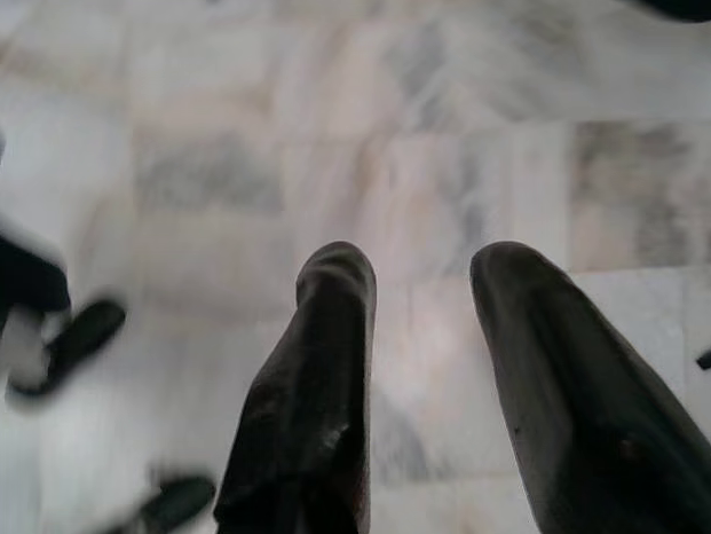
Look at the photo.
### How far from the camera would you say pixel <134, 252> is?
74.8 cm.

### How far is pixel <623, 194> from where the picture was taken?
89.4 cm.

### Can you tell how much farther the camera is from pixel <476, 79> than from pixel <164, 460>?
24.5 cm.

